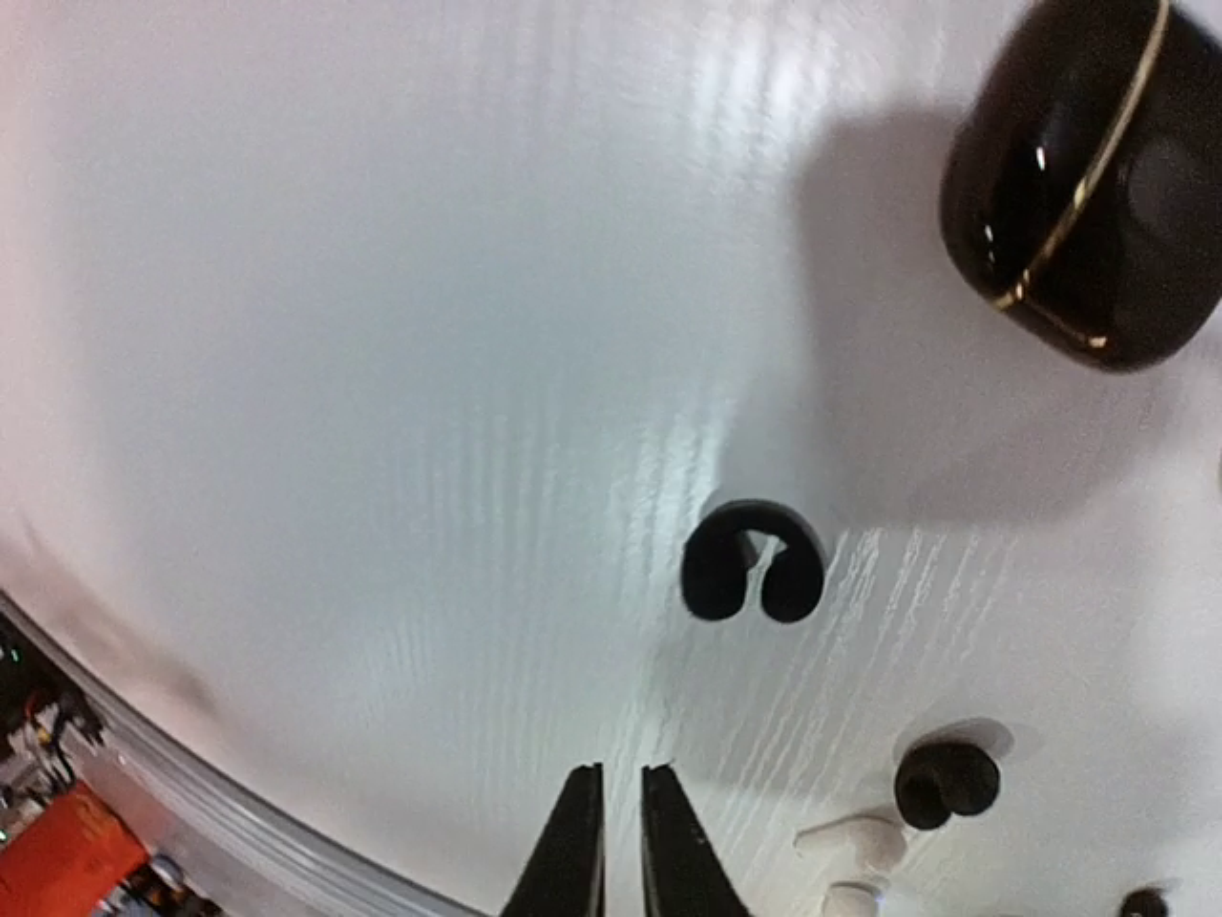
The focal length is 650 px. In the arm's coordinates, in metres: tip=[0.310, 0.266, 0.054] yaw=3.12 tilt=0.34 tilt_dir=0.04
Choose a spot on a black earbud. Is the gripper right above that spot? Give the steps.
Black earbud: at (718, 553)
Where the gripper would land: (693, 613)
Offset right in the picture: about 0.005 m
Offset up in the picture: about 0.019 m
Picture right, in the arm's axes = (cos(yaw), sin(yaw)) = (cos(3.12), sin(3.12)) = (-1.000, 0.022)
Picture up, in the arm's axes = (-sin(yaw), cos(yaw)) = (-0.022, -1.000)
Move = offset right * picture right + offset up * picture up = 0.005 * (-1.000, 0.022) + 0.019 * (-0.022, -1.000) = (-0.005, -0.019) m
Target = tip + move = (0.310, 0.266) + (-0.005, -0.019) = (0.305, 0.247) m
Distance to move = sqrt((-0.005)^2 + (-0.019)^2) = 0.01965 m
Lined up (within 0.02 m)? 0.01965 < 0.02, so yes
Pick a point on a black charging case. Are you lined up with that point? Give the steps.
Black charging case: at (1083, 170)
Where the gripper would land: (693, 613)
Offset right in the picture: about 0.052 m
Offset up in the picture: about 0.092 m
Picture right, in the arm's axes = (cos(yaw), sin(yaw)) = (cos(3.12), sin(3.12)) = (-1.000, 0.022)
Picture up, in the arm's axes = (-sin(yaw), cos(yaw)) = (-0.022, -1.000)
Move = offset right * picture right + offset up * picture up = 0.052 * (-1.000, 0.022) + 0.092 * (-0.022, -1.000) = (-0.054, -0.091) m
Target = tip + move = (0.310, 0.266) + (-0.054, -0.091) = (0.256, 0.175) m
Distance to move = sqrt((-0.054)^2 + (-0.091)^2) = 0.106 m
Lined up (within 0.02 m)? 0.106 >= 0.02, so no
